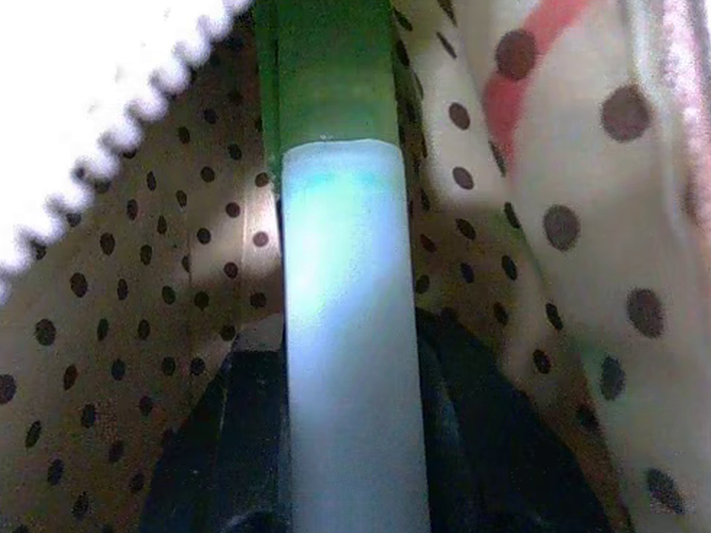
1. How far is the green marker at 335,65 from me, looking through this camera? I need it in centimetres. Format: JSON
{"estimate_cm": 8.1}
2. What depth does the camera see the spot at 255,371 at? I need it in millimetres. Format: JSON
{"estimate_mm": 75}
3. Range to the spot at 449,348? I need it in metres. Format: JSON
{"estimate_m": 0.078}
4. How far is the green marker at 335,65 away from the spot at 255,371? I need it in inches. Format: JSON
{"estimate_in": 1.7}
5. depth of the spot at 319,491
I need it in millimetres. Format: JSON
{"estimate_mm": 67}
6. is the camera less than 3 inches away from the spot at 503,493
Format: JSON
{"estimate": true}
